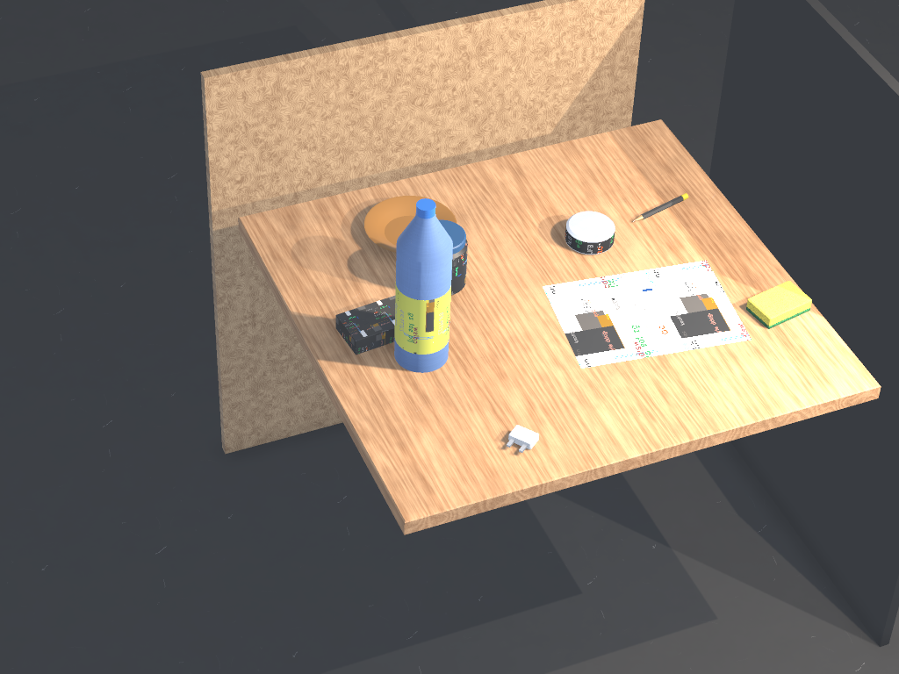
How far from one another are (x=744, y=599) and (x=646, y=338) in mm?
751

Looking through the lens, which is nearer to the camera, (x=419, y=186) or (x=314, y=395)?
(x=419, y=186)

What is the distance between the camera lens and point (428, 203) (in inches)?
126.56

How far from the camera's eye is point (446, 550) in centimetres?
404.7

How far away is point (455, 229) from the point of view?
3.495m

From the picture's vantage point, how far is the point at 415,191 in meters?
3.737

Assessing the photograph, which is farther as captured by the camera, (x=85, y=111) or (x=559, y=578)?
(x=85, y=111)

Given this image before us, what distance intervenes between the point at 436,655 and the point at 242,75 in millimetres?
1112

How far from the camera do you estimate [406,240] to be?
3238 mm

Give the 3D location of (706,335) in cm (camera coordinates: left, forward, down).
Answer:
(-42.5, 347.6, -0.2)

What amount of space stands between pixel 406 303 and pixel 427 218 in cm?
16.0

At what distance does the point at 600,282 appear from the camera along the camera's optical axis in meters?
3.569

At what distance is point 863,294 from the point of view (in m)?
3.643

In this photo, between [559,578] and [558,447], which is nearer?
[558,447]

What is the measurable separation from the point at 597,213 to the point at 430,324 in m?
0.480

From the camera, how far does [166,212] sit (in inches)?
188.50

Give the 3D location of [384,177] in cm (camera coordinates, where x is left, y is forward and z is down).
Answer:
(12.2, 391.8, -29.7)
